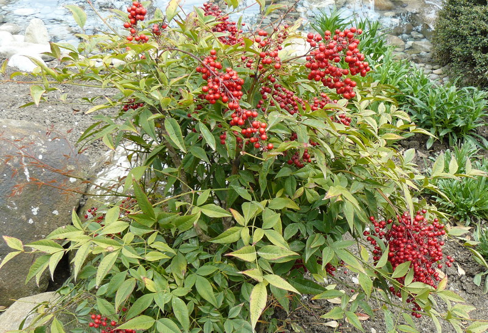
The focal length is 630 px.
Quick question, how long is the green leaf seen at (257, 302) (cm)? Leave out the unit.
6.0
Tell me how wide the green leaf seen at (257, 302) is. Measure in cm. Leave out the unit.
2.1
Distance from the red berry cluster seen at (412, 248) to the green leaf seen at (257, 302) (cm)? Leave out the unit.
25.2
